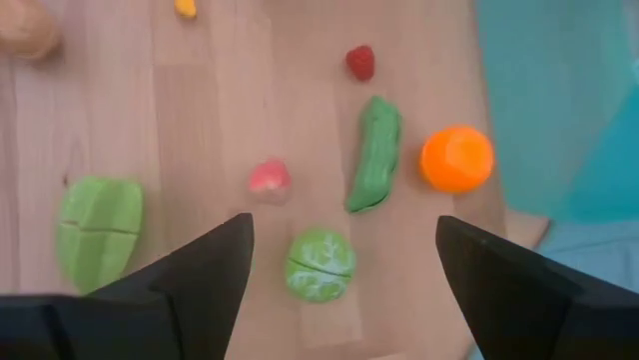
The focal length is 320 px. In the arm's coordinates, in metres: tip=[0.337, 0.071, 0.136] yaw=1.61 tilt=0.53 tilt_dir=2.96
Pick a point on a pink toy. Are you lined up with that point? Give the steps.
Pink toy: pixel (270, 179)
Spot straight below the gripper: (312, 231)
Gap right in the image ≈ -0.031 m
Gap up in the image ≈ 0.036 m
Image right, in the arm's axes = (cos(yaw), sin(yaw)) = (cos(1.61), sin(1.61)) = (-0.039, 0.999)
Image up, in the arm's axes = (-sin(yaw), cos(yaw)) = (-0.999, -0.039)
Move = gap right · image right + gap up · image up = -0.031 · (-0.039, 0.999) + 0.036 · (-0.999, -0.039) = (-0.035, -0.032) m
New position = tip + move = (0.337, 0.071) + (-0.035, -0.032) = (0.302, 0.039) m
Length of the move = √((-0.035)² + (-0.032)²) = 0.047 m
Lined up (within 0.02 m)? 0.047 ≥ 0.02, so no
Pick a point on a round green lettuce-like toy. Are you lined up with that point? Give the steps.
Round green lettuce-like toy: pixel (319, 264)
Spot straight below the gripper: (312, 231)
Gap right in the image ≈ 0.003 m
Gap up in the image ≈ -0.022 m
Image right, in the arm's axes = (cos(yaw), sin(yaw)) = (cos(1.61), sin(1.61)) = (-0.039, 0.999)
Image up, in the arm's axes = (-sin(yaw), cos(yaw)) = (-0.999, -0.039)
Move = gap right · image right + gap up · image up = 0.003 · (-0.039, 0.999) + (-0.022) · (-0.999, -0.039) = (0.022, 0.004) m
New position = tip + move = (0.337, 0.071) + (0.022, 0.004) = (0.359, 0.075) m
Length of the move = √(0.022² + 0.004²) = 0.022 m
Lined up (within 0.02 m)? 0.022 ≥ 0.02, so no
